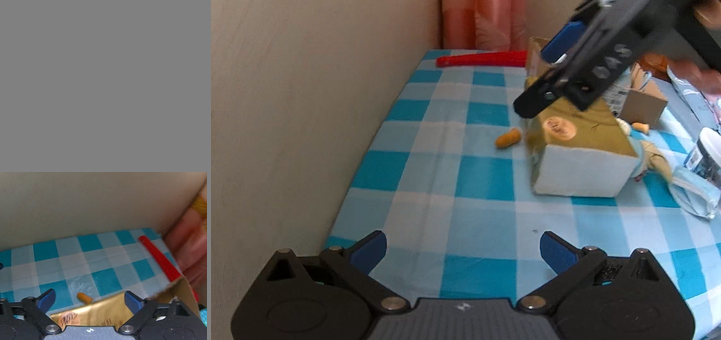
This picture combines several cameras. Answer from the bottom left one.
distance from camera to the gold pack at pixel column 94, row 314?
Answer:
16.8 cm.
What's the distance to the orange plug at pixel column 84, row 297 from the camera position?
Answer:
22.8 cm.
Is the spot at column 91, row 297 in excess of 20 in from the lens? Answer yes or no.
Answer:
No.
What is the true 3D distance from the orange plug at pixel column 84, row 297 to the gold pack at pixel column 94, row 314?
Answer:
6.4 cm.
